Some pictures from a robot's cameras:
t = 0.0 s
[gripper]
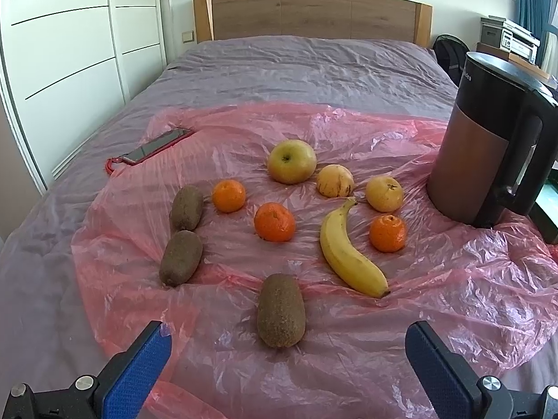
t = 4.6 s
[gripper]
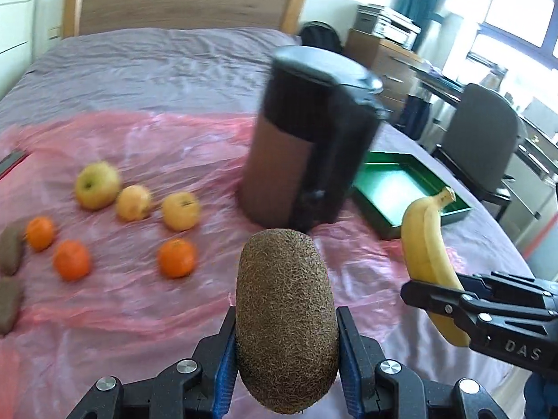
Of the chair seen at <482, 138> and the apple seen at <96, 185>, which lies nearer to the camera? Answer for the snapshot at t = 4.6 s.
The nearer one is the apple.
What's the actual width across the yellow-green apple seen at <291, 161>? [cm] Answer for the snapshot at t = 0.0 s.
Something like 7.2 centimeters.
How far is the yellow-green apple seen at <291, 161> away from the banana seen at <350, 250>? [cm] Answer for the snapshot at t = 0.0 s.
They're about 16.7 centimeters apart.
